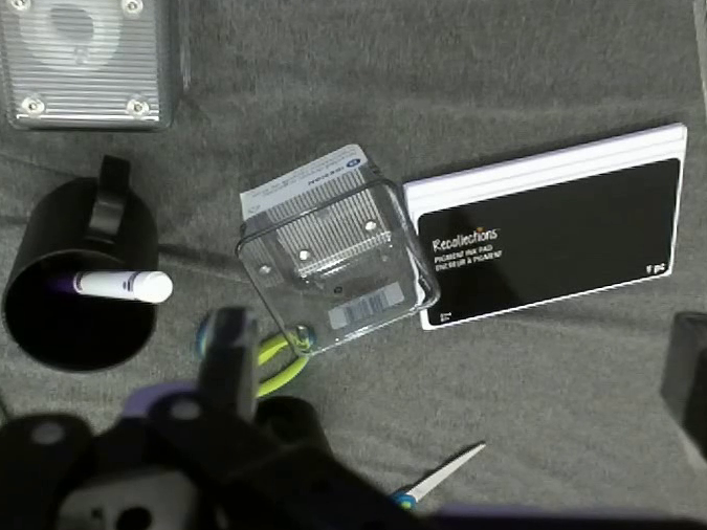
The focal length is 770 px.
[request] Tell me the distance between the camera and the ink pad box at (x=547, y=236).
[reply] 55.4 centimeters or so.
[request] Estimate the distance between the camera and the surface at (x=356, y=263).
[reply] Approximately 49.3 centimeters.
[request] What's the depth to the surface at (x=277, y=101)?
[reply] The camera is 48.4 centimeters from the surface at (x=277, y=101).
[request] What is the distance between the camera and the surface at (x=278, y=64)?
[reply] 47.0 centimeters, roughly.
[request] Given 23 centimeters, is the surface at (x=472, y=76) nearer the camera than that? Reply YES or NO.
[reply] NO
[request] For the surface at (x=295, y=117) and the surface at (x=339, y=371), which is farther from the camera?
[reply] The surface at (x=339, y=371) is the more distant one.
[request] Guess how far the surface at (x=118, y=164) is from the lens.
[reply] I'd say 46.4 centimeters.
